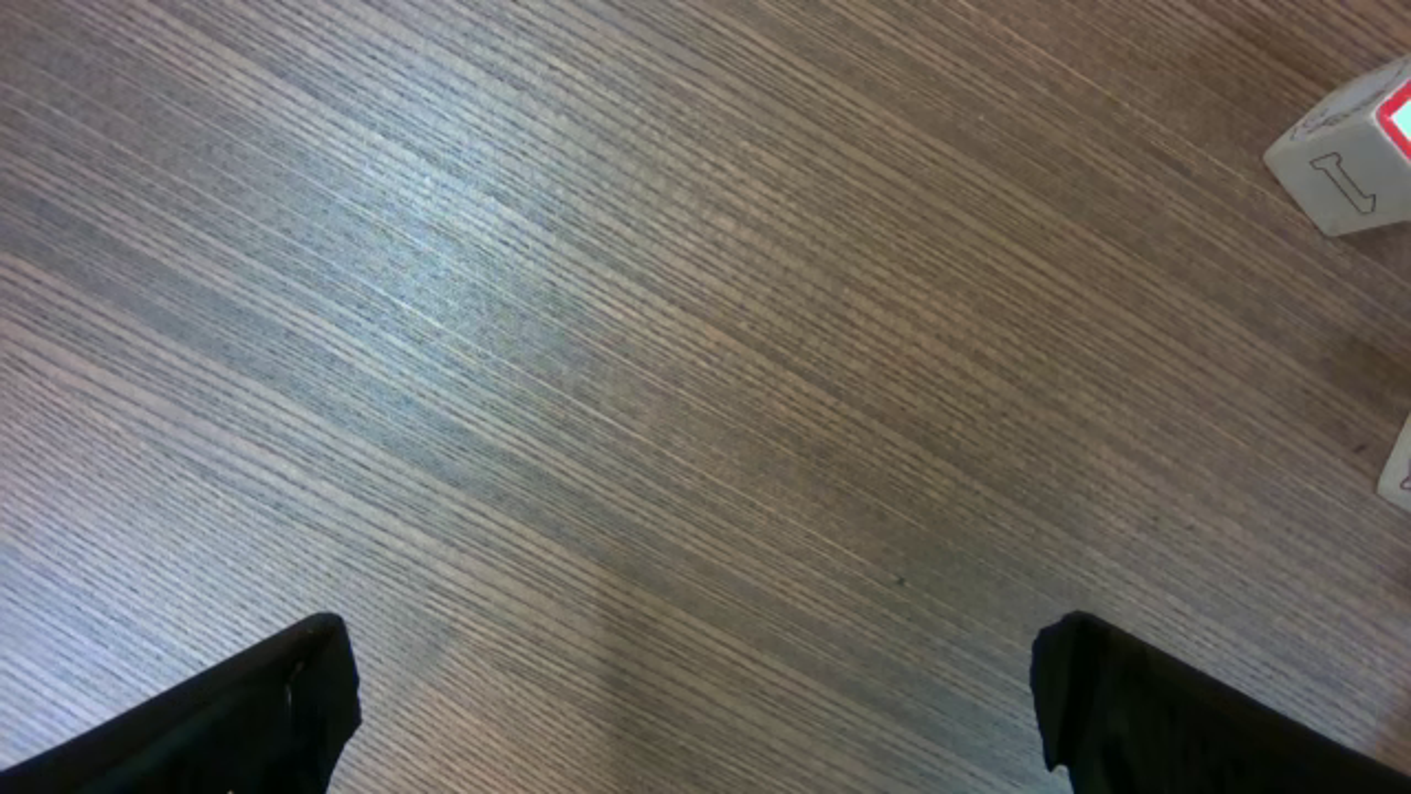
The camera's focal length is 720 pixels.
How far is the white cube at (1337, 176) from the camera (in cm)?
18.6
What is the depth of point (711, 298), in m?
0.191
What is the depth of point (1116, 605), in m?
0.196
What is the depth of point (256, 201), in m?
0.186
